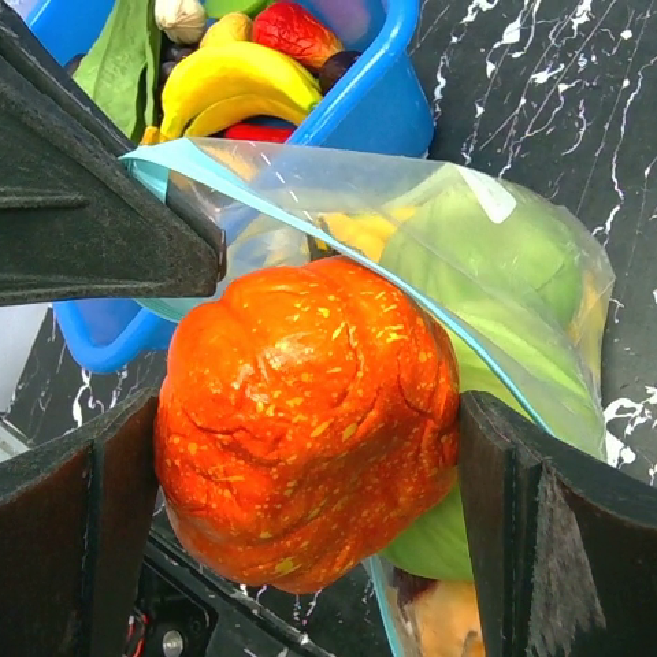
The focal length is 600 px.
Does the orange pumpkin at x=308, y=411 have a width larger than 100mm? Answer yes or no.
no
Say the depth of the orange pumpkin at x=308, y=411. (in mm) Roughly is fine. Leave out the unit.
112
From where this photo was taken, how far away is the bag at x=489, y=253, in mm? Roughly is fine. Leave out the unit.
211
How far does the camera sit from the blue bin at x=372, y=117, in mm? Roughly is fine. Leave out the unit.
362
